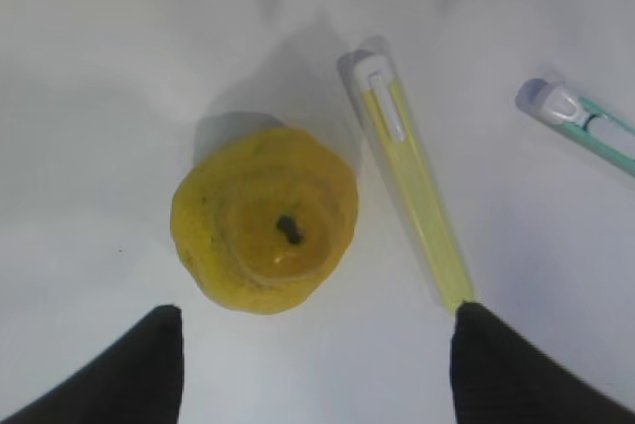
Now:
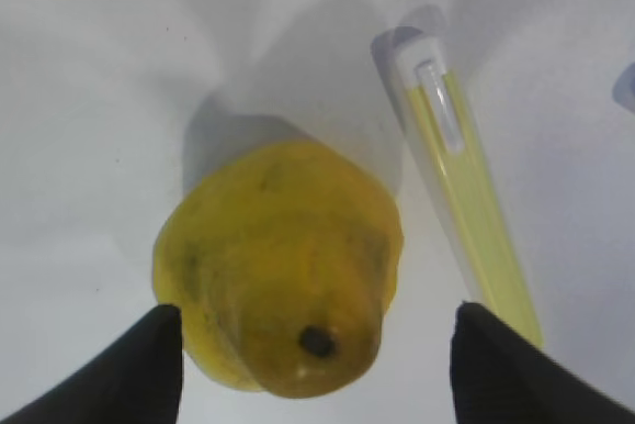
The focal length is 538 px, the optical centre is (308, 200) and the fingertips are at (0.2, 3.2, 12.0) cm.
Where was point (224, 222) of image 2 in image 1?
[227, 173]
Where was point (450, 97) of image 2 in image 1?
[393, 99]
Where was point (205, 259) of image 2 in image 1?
[213, 197]
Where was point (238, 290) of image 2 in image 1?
[237, 207]
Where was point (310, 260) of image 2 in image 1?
[288, 190]
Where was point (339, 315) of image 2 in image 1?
[304, 217]
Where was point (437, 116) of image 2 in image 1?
[384, 112]
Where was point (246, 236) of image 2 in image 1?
[242, 179]
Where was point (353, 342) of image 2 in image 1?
[314, 237]
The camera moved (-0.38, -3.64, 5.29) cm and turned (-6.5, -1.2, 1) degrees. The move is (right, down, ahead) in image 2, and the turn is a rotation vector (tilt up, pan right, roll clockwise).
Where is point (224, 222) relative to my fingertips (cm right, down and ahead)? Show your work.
In image 1: (227, 173)
Lens distortion: small
Without the rotation = (227, 173) rotated by (6.5, 1.2, -1) degrees = (237, 113)
Shift in y = 113 - 222 = -109 px
Pixels from centre = 113 - 200 = -87 px
Depth = (focal length * move down - pixels from centre * move ahead) / shift = (538 * (-3.64) - (-87) * 5.29) / (-109) = (-1958.32 - (-460.23)) / (-109) = -1498.09 / (-109) = 13.7 cm
Right of the camera = (x - centre x) * depth / focal length = (224 - 308) * 13.7 / 538 = -2.1 cm
Down from the camera = (y - centre y) * depth / focal length = (222 - 200) * 13.7 / 538 = 0.6 cm
From the fingertips = (right, down, depth) - fingertips = (-2.1, 0.6, 13.7) - (0.2, 3.2, 12.0) = (-2.3, -2.6, 1.7) cm
Between the fingers? no
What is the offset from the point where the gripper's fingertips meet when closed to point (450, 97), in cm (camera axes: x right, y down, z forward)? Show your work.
In image 1: (393, 99)
Lens distortion: small
Without the rotation = (393, 99) rotated by (6.5, 1.2, -1) degrees = (405, 32)
Shift in y = 32 - 97 = -65 px
Pixels from centre = 32 - 200 = -168 px
Depth = (focal length * move down - pixels from centre * move ahead) / shift = (538 * (-3.64) - (-168) * 5.29) / (-65) = (-1958.32 - (-888.72)) / (-65) = -1069.6 / (-65) = 16.5 cm
Right of the camera = (x - centre x) * depth / focal length = (450 - 308) * 16.5 / 538 = 4.4 cm
Down from the camera = (y - centre y) * depth / focal length = (97 - 200) * 16.5 / 538 = -3.2 cm
From the fingertips = (right, down, depth) - fingertips = (4.4, -3.2, 16.5) - (0.2, 3.2, 12.0) = (4.2, -6.4, 4.5) cm
Between the fingers? no
